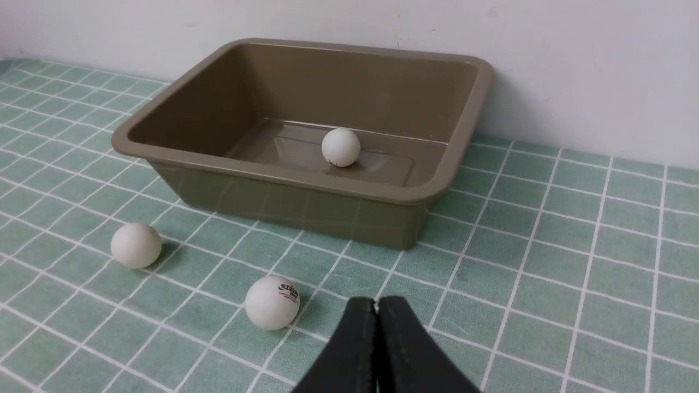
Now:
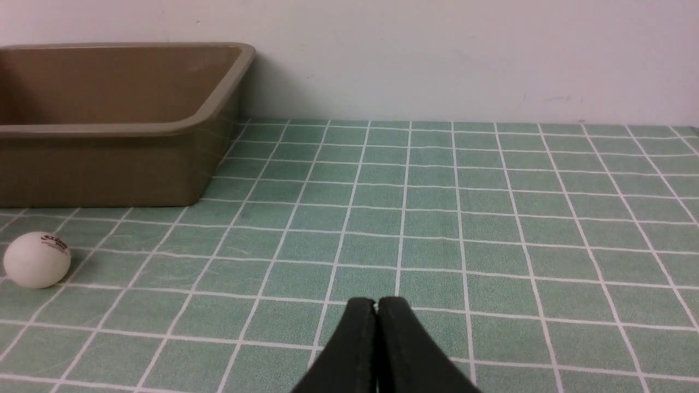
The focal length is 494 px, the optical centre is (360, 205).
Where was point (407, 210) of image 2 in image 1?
[658, 313]
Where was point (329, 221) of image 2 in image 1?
[559, 307]
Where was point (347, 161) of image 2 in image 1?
[581, 217]
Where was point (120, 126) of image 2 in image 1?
[360, 183]
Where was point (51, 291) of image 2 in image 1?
[280, 333]
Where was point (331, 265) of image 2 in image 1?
[560, 376]
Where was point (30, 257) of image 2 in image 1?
[267, 307]
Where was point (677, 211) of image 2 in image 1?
out of view
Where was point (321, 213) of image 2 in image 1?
[549, 293]
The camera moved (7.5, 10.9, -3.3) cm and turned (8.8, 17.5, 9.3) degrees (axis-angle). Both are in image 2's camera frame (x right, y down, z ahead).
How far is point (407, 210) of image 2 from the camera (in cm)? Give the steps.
Match in image 1: (658, 313)
Lens distortion: small
Without the rotation = (658, 313) rotated by (-8.8, -17.5, -9.3) degrees = (504, 342)
Disparity in y = 342 - 210 = 132 px
Pixels from centre = 342 - 205 = 137 px
Depth = (focal length * move down - pixels from centre * move ahead) / disparity = (494 * 10.9 - 137 * (-3.3)) / 132 = (5384.6 - (-452.1)) / 132 = 5836.7 / 132 = 44.2 cm
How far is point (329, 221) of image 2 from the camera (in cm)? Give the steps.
Match in image 1: (559, 307)
Lens distortion: small
Without the rotation = (559, 307) rotated by (-8.8, -17.5, -9.3) degrees = (422, 357)
Disparity in y = 357 - 221 = 136 px
Pixels from centre = 357 - 205 = 152 px
Depth = (focal length * move down - pixels from centre * move ahead) / disparity = (494 * 10.9 - 152 * (-3.3)) / 136 = (5384.6 - (-501.6)) / 136 = 5886.2 / 136 = 43.3 cm
